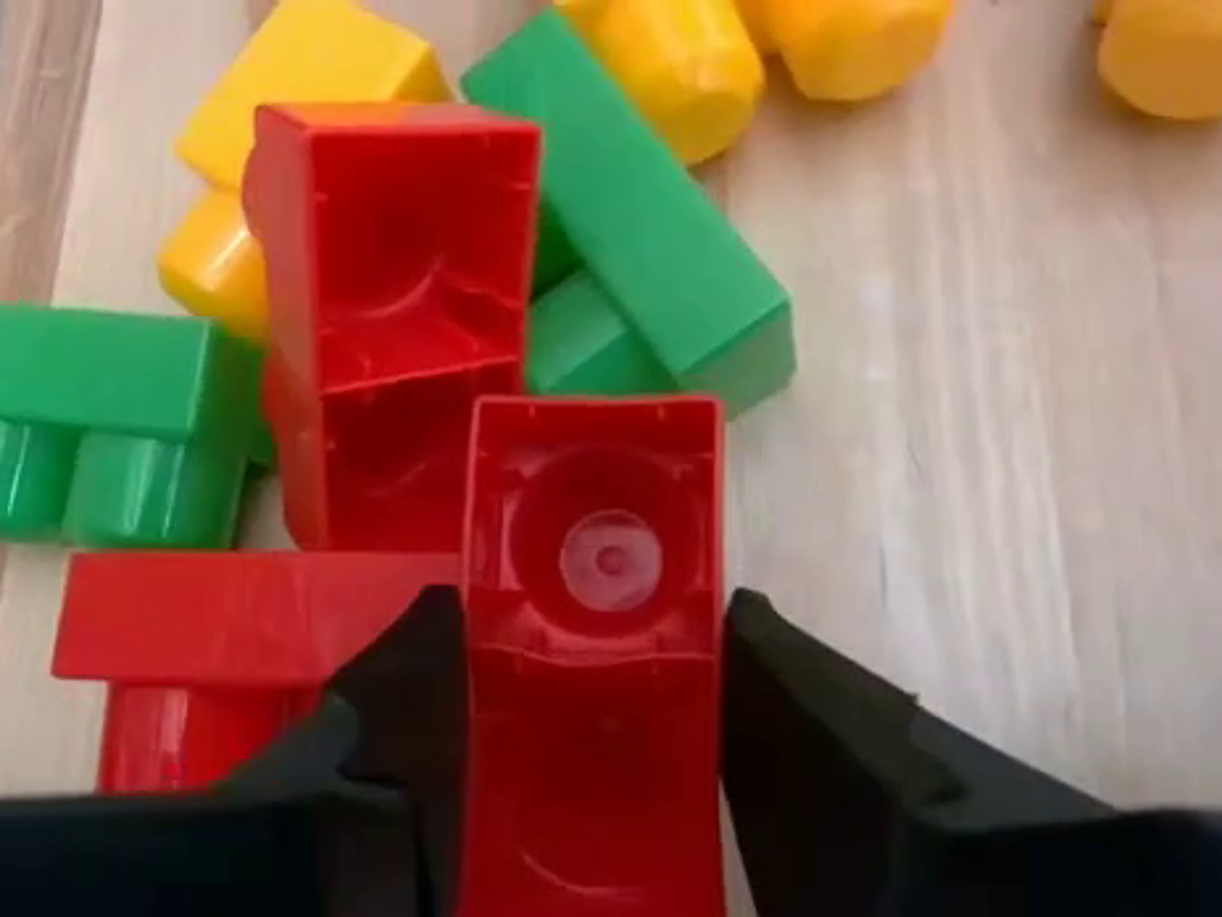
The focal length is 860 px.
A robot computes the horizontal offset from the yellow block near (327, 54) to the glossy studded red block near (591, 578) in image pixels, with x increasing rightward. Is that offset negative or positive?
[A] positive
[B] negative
A

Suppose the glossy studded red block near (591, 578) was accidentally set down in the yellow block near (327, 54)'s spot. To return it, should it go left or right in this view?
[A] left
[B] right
B

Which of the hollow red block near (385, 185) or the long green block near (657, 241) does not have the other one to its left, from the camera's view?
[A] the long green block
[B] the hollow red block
B

